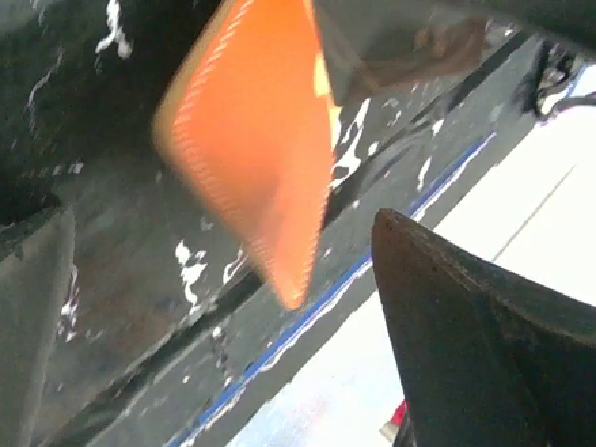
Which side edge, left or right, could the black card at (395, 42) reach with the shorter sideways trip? Right.
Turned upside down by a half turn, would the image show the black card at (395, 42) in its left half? Yes.
